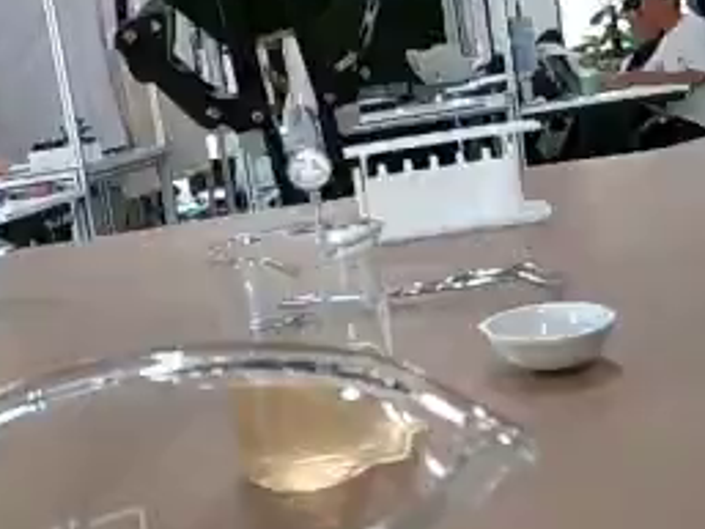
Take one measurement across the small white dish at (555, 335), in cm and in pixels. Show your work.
Actual size ≈ 6.0 cm
Edge pixels: (484, 337), (607, 337)
Size in the image = 607 − 484 = 123 px
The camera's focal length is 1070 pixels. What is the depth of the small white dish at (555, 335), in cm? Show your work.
Depth = focal length × actual size ÷ size in the image = 1070 × 6.0 ÷ 123 = 52.2 cm
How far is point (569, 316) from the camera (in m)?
0.555
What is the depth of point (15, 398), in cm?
12.6
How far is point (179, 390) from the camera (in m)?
0.132
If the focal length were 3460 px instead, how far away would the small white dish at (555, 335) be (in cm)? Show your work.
Depth = focal length × actual size ÷ size in the image = 3460 × 6.0 ÷ 123 = 168.8 cm
